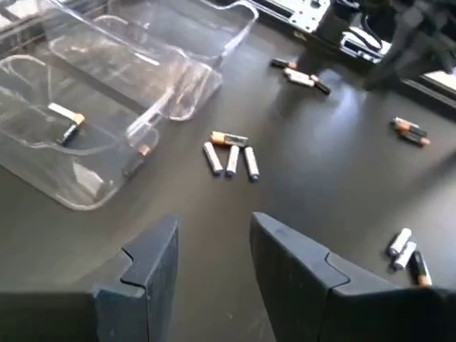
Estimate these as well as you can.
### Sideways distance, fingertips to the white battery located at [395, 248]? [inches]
9.0 inches right

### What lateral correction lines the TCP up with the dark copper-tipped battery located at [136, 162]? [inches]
2.7 inches left

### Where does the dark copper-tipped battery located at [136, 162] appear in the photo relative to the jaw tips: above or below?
above

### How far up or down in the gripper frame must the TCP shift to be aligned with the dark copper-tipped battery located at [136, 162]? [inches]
2.1 inches down

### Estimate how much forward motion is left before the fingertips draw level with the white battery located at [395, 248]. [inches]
approx. 7.9 inches

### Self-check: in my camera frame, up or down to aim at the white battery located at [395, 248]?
down

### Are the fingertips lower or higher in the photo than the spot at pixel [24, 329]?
higher

